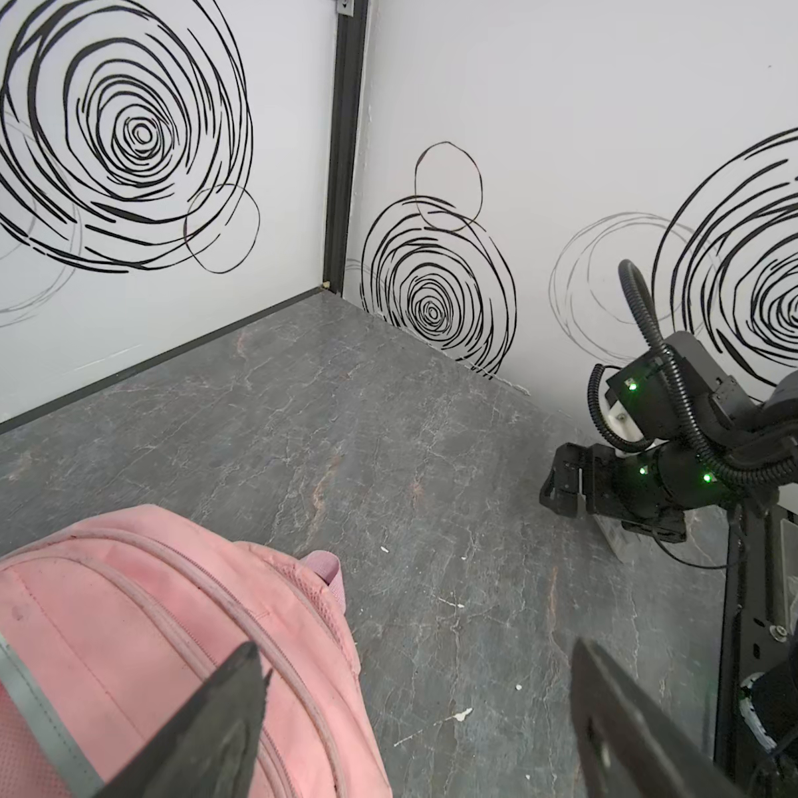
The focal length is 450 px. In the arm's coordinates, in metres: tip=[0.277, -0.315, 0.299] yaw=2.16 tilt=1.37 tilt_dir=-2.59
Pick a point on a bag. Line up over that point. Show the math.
Bag: pixel (18, 685)
Spot straight below the gripper: below the picture
Gap right in the picture ≈ -0.159 m
Gap up in the picture ≈ 0.046 m
Picture right, in the arm's axes = (cos(yaw), sin(yaw)) = (cos(2.16), sin(2.16)) = (-0.556, 0.831)
Picture up, in the arm's axes = (-sin(yaw), cos(yaw)) = (-0.831, -0.556)
Move = gap right × picture right + gap up × picture up = -0.159 × (-0.556, 0.831) + 0.046 × (-0.831, -0.556) = (0.050, -0.158) m
Target = tip + move = (0.277, -0.315) + (0.050, -0.158) = (0.327, -0.473) m
Distance to move = √(0.050² + (-0.158)²) = 0.166 m
Lined up already (within 0.02 m)? 0.166 ≥ 0.02, so no
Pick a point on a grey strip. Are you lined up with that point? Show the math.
Grey strip: pixel (62, 752)
Spot straight below the gripper: below the picture
Gap right in the picture ≈ -0.129 m
Gap up in the picture ≈ 0.025 m
Picture right, in the arm's axes = (cos(yaw), sin(yaw)) = (cos(2.16), sin(2.16)) = (-0.556, 0.831)
Picture up, in the arm's axes = (-sin(yaw), cos(yaw)) = (-0.831, -0.556)
Move = gap right × picture right + gap up × picture up = -0.129 × (-0.556, 0.831) + 0.025 × (-0.831, -0.556) = (0.051, -0.121) m
Target = tip + move = (0.277, -0.315) + (0.051, -0.121) = (0.328, -0.436) m
Distance to move = √(0.051² + (-0.121)²) = 0.131 m
Lined up (within 0.02 m)? 0.131 ≥ 0.02, so no
